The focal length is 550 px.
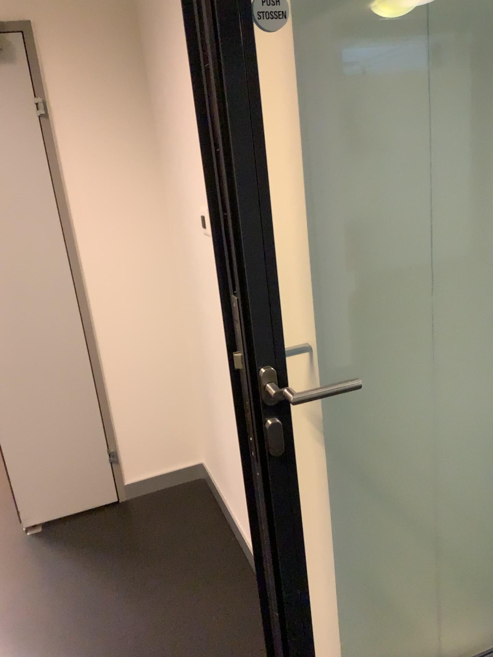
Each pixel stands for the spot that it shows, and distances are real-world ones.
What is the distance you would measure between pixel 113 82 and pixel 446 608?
2.12 metres

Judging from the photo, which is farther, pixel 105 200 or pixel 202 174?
pixel 105 200

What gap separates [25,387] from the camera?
2.31 metres

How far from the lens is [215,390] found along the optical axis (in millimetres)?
2031

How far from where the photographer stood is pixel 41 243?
2.20 meters

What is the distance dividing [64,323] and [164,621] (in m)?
1.21

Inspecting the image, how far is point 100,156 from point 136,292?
0.58 meters

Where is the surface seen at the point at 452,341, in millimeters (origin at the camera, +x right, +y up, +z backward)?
(463, -45, -1228)

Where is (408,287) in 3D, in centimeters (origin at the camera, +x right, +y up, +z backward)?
(35, 7, -116)

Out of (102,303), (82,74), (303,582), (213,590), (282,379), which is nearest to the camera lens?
(282,379)

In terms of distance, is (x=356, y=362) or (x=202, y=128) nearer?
(x=202, y=128)

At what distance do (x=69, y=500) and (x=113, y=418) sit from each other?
0.42 metres

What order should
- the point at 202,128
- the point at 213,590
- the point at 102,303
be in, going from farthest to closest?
the point at 102,303
the point at 213,590
the point at 202,128

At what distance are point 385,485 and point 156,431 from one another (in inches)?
59.9

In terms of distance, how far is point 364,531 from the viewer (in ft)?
4.18

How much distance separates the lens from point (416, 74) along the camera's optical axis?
105 centimetres

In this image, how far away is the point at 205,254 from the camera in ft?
6.59

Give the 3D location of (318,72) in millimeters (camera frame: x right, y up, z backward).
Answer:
(131, 449, -986)

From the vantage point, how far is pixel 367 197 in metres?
1.08

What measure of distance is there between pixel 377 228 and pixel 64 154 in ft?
4.97

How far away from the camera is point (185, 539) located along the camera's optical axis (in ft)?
7.36

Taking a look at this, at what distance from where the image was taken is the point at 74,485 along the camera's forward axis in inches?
98.2

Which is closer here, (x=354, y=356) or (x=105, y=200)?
(x=354, y=356)
